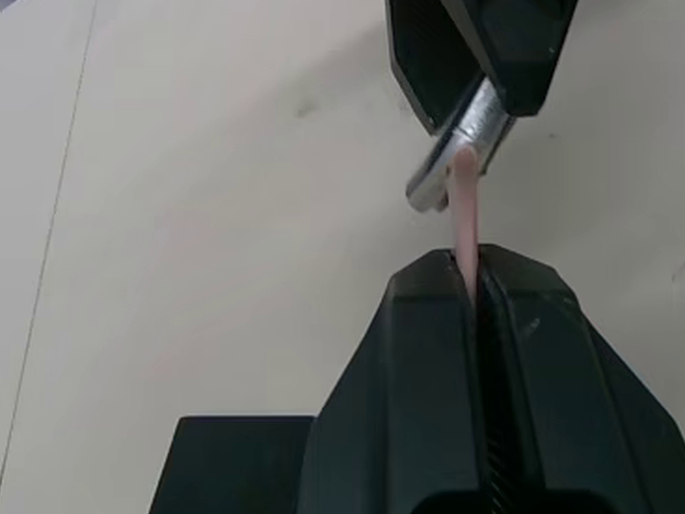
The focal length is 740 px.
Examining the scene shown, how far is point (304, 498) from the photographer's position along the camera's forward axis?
0.212 feet

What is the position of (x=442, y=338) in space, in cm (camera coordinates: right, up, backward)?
(1.0, -0.8, -7.1)

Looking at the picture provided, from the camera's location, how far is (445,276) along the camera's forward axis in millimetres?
82

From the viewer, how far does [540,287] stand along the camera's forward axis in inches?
3.05

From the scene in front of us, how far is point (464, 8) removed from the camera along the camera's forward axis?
10.2cm

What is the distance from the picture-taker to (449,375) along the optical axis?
67mm

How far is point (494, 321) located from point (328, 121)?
25.8 cm

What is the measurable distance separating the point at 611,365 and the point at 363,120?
0.822 ft

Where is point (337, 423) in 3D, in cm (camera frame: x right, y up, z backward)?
(0.0, -1.5, -6.8)

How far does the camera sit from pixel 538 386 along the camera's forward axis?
0.218 feet

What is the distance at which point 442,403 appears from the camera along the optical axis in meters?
0.065

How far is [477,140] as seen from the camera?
0.111 meters

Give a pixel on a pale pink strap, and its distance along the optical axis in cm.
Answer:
(464,190), 9.5 cm

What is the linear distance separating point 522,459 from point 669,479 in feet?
0.042
